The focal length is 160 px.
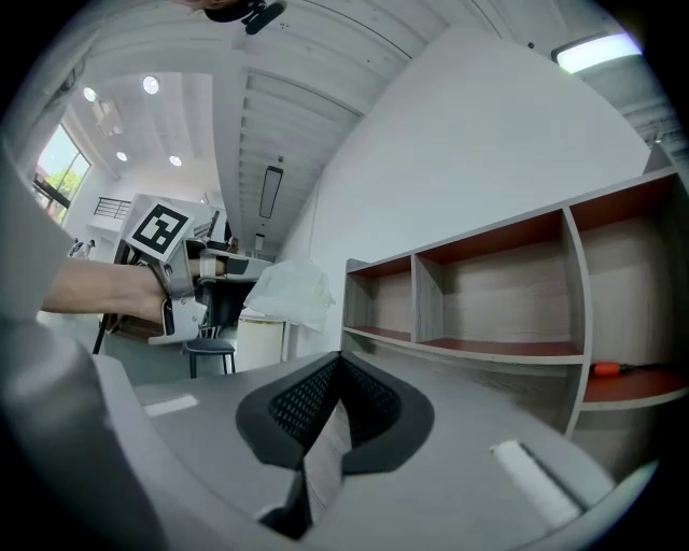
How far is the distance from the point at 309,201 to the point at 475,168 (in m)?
1.743

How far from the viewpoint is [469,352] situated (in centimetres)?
18.8

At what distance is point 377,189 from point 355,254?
30.4 cm

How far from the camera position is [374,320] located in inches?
21.48

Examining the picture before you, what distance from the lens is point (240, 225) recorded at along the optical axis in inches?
104.13

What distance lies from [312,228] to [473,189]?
4.215ft

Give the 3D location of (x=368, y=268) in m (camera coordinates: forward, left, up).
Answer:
(0.448, -0.064, 0.020)

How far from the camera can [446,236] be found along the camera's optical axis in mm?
370

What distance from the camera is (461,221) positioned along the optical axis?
336mm

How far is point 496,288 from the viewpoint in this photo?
247 millimetres

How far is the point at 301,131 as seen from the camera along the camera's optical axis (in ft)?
3.592

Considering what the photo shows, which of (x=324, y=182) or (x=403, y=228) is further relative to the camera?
(x=324, y=182)

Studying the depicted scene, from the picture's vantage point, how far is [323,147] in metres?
1.260

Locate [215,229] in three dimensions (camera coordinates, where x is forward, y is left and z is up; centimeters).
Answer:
(399.3, 386.9, 137.5)

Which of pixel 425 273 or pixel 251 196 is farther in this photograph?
pixel 251 196

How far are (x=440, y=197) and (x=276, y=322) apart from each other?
0.933 metres

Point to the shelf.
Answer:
[506,296]

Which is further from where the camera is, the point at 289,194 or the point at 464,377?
the point at 289,194
